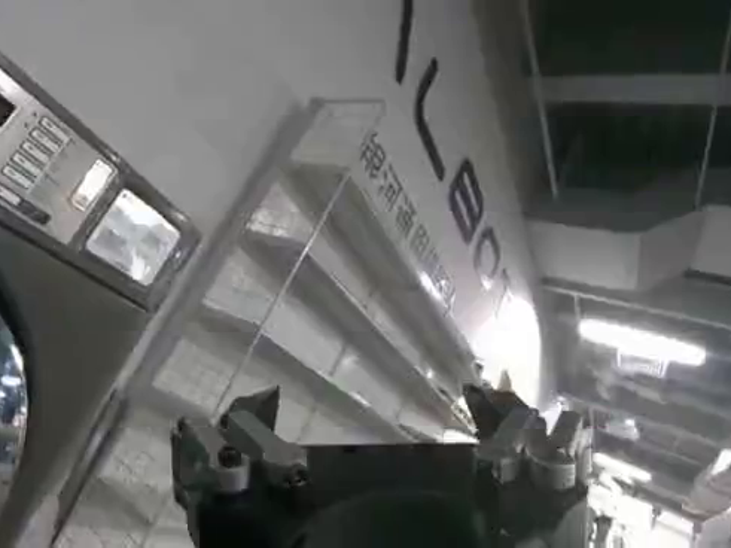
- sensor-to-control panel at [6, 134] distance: 44.9 cm
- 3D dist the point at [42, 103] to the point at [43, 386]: 29.4 cm
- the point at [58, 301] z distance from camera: 51.9 cm
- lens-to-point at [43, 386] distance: 52.0 cm
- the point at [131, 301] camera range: 59.7 cm
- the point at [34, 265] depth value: 49.1 cm
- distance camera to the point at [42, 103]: 47.0 cm
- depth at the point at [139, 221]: 58.5 cm
